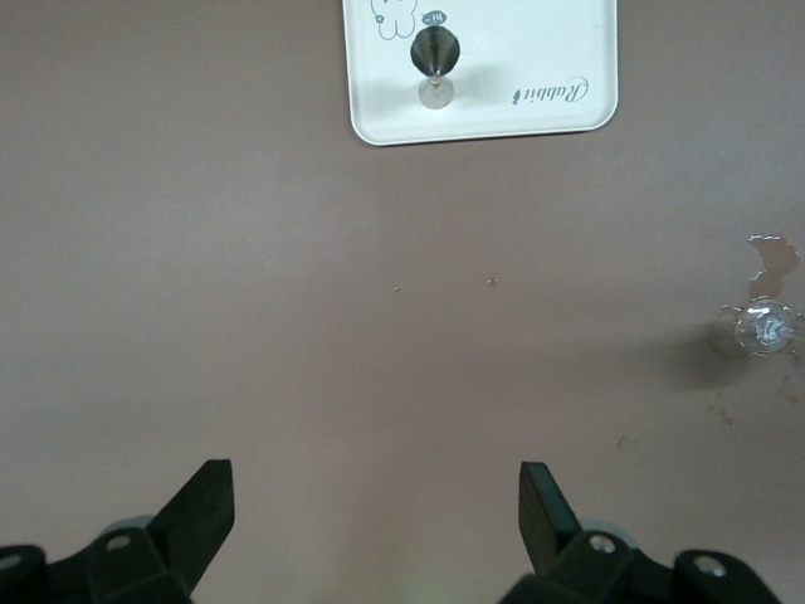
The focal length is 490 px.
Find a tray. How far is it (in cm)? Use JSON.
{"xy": [554, 74], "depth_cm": 56.0}
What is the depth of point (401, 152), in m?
0.58
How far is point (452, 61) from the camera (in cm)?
45.8
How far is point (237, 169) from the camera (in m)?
0.59
